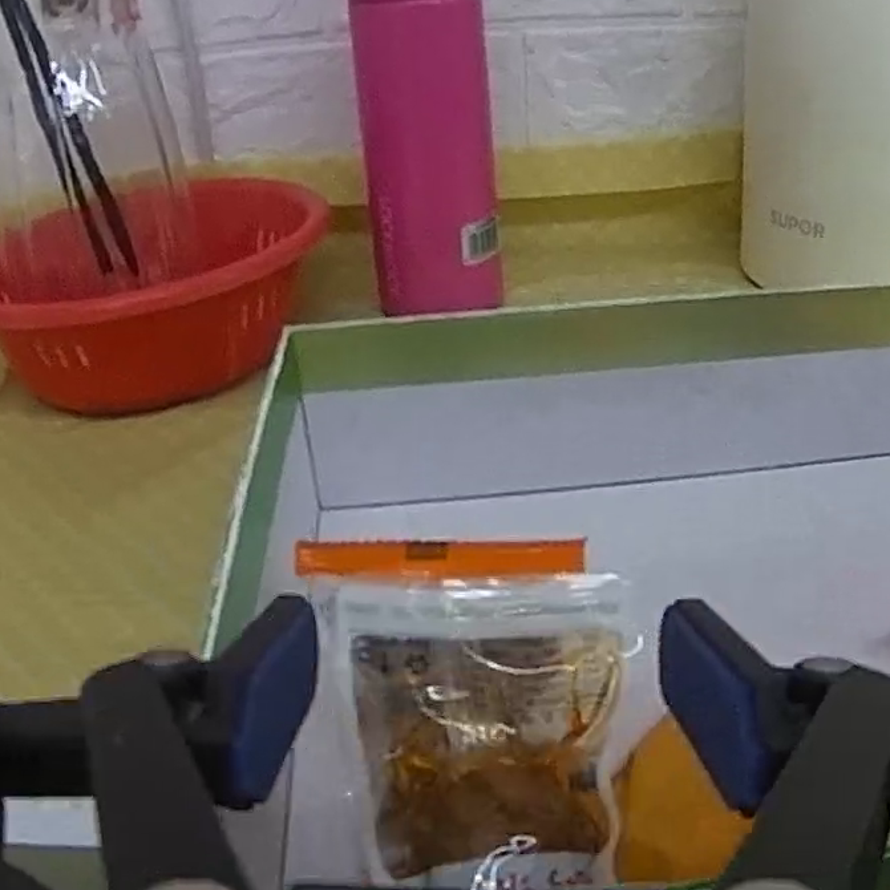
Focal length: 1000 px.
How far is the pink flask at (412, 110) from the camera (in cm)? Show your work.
Real size ≈ 6.2 cm
Endpoints: (359, 115), (491, 104)
Apparent size = √((491 - 359)² + (115 - 104)²) = 132 px
Distance = focal length × real size / apparent size = 1000 × 6.2 / 132 = 47.0 cm
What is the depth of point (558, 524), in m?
0.321
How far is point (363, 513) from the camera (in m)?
0.332
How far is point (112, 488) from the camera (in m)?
0.355
